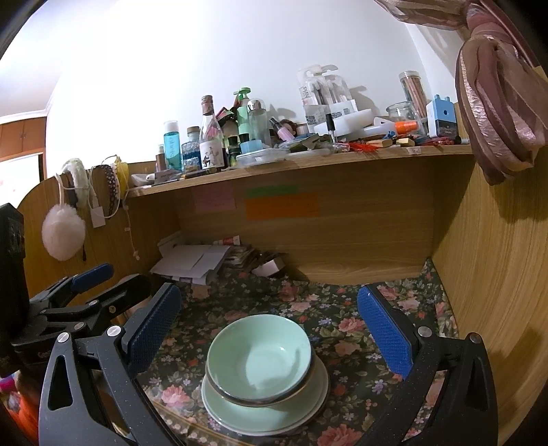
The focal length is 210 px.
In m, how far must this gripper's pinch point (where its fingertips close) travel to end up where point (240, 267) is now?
0.41

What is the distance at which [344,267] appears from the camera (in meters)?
0.55

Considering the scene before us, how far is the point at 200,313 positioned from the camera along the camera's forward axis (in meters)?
0.51

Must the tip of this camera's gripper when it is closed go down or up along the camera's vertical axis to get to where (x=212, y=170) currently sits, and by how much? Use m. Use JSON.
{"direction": "up", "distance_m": 0.143}

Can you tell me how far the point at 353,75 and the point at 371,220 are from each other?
0.38m

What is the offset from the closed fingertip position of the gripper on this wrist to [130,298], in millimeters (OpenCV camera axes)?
(-95, 11, -14)

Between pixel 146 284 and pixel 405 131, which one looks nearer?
pixel 146 284

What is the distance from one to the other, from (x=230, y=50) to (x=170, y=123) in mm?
302

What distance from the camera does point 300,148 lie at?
314mm

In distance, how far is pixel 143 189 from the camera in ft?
1.39

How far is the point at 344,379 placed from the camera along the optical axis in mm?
258

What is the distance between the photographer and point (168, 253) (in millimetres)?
602

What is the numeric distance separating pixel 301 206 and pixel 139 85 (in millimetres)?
809

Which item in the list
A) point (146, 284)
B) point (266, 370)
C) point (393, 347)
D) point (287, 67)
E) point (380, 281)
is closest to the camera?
point (393, 347)

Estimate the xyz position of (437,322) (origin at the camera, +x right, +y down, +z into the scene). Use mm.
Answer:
(349, 195, 299)

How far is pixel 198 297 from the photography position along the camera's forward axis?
1.746 ft

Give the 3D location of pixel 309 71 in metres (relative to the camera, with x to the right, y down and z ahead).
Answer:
(0.094, -0.360, 0.386)

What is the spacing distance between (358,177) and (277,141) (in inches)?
8.38

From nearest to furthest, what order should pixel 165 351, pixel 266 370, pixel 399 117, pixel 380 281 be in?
pixel 266 370
pixel 399 117
pixel 165 351
pixel 380 281

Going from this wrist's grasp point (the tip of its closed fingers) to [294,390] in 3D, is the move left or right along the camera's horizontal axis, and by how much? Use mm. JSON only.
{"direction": "right", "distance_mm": 30}

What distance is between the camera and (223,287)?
0.52m

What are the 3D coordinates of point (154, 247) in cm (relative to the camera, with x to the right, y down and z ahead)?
(-34.1, 6.0, 57.0)

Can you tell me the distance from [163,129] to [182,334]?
51.9cm

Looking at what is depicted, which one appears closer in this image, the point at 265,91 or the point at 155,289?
the point at 265,91

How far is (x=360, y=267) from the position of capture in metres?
0.54

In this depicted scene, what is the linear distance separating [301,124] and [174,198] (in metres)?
0.47

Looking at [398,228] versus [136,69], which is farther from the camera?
[136,69]
